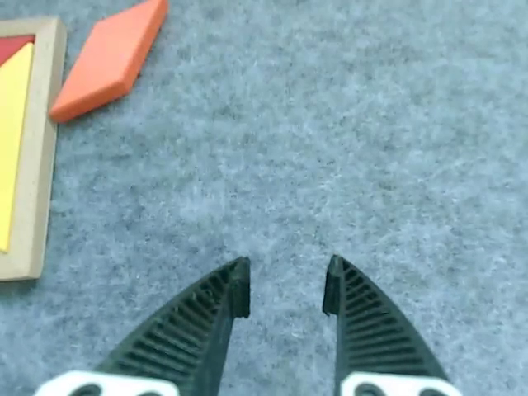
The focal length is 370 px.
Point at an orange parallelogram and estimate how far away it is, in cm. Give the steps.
Pixel: (110, 56)
Endpoints: (83, 46), (137, 74)
Size in the image = √((137 - 83)² + (74 - 46)²) = 61 px
Real size ≈ 2.8 cm
Distance = focal length × real size / size in the image = 370 × 2.8 / 61 = 17.0 cm
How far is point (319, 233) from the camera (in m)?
0.15
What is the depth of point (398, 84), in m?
0.16
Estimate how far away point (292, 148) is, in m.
0.16
